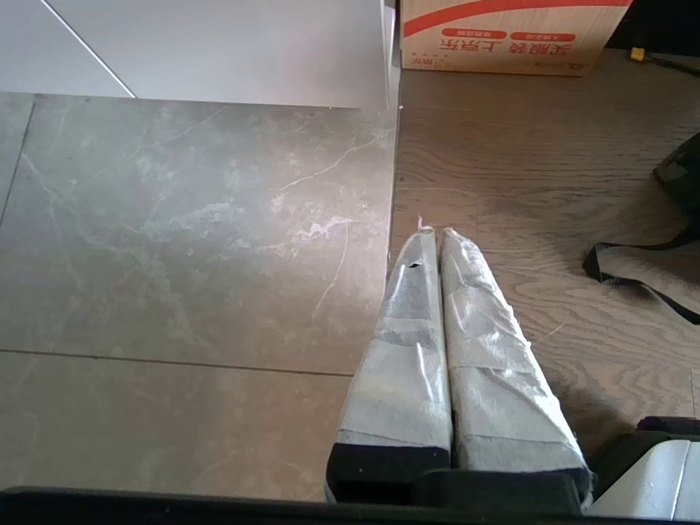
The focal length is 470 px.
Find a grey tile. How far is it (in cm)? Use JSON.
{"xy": [192, 245], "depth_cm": 71.3}
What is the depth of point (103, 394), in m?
0.662
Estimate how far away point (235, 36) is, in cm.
52.0
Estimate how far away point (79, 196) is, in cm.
73.5
